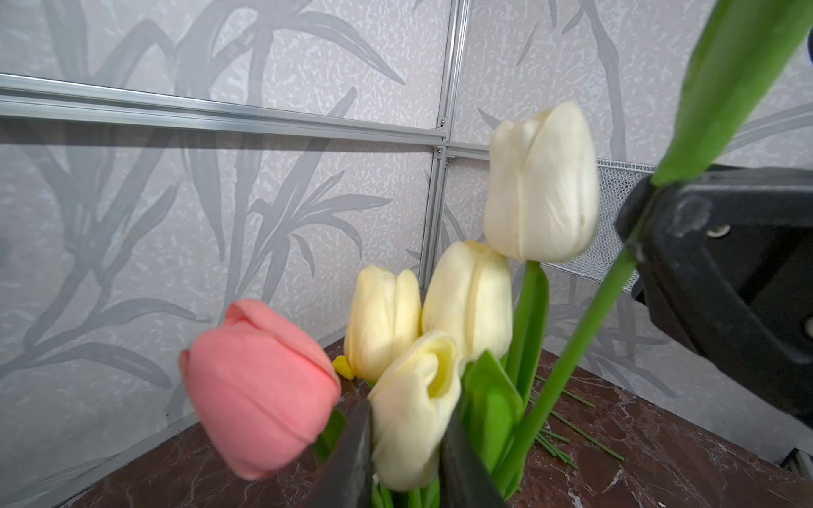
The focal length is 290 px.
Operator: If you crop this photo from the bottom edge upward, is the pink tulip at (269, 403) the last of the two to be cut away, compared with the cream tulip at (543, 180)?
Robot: no
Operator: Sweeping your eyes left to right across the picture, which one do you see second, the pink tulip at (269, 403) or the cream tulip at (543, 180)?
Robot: the cream tulip
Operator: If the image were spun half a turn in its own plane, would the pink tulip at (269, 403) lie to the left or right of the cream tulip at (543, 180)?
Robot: right
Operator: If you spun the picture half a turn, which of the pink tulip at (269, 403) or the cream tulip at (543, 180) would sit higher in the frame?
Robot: the pink tulip
